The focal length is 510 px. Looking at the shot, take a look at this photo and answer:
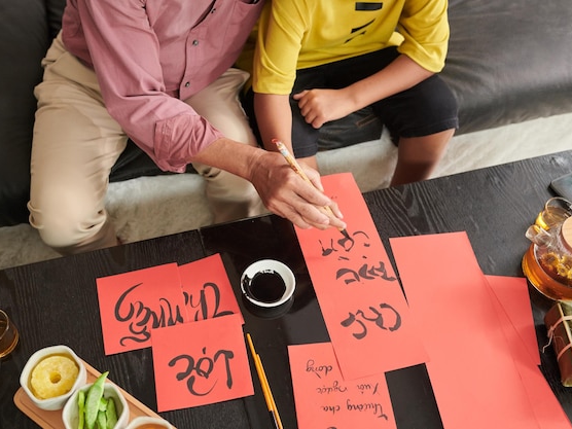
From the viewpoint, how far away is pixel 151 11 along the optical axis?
109 cm

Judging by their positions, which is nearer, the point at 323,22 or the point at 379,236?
the point at 379,236

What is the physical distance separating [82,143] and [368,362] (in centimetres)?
89

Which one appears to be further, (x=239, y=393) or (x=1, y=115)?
(x=1, y=115)

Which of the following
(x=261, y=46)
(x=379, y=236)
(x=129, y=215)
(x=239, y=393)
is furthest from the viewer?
(x=129, y=215)

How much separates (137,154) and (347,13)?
2.26ft

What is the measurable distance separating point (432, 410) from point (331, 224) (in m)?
0.37

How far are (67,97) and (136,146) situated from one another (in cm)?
22

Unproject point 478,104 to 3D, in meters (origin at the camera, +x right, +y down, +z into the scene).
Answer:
(0.60, -0.34, 1.58)

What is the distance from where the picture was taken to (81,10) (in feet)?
3.53

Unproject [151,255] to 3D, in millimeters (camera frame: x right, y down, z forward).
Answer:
(-258, 79, 983)

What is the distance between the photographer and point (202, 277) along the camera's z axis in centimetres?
96

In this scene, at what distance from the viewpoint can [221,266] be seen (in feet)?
3.18

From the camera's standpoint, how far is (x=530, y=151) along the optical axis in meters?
1.86

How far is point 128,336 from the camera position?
0.88 metres

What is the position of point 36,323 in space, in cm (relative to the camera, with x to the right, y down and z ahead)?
(-44, 19, 90)

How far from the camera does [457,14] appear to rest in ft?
5.58

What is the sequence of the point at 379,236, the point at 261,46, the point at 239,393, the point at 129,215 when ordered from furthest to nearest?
the point at 129,215, the point at 261,46, the point at 379,236, the point at 239,393

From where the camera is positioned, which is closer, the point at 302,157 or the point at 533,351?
the point at 533,351

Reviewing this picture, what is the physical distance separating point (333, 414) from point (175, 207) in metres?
1.02

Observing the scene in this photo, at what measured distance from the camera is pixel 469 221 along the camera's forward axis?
3.48ft

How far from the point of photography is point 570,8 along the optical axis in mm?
1719

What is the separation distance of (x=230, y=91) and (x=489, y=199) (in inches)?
28.7
